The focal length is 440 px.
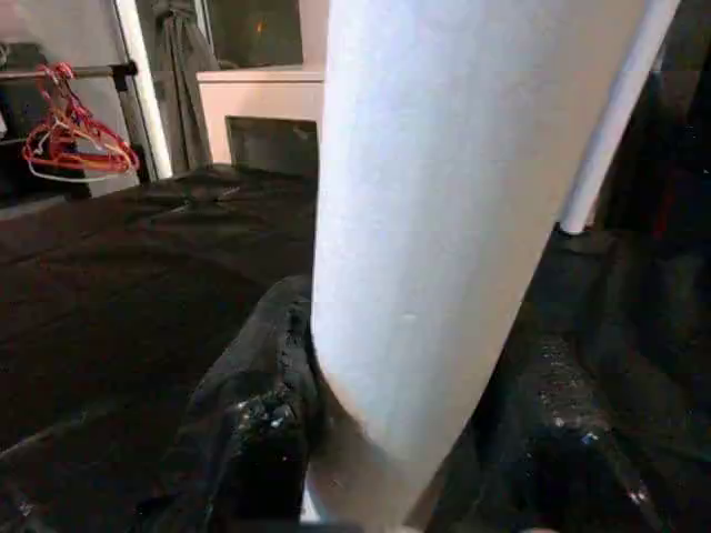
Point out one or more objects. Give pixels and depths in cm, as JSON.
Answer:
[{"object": "leg", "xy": [444, 200], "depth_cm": 6.1}]

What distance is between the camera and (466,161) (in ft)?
0.191

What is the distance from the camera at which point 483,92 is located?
5.4cm
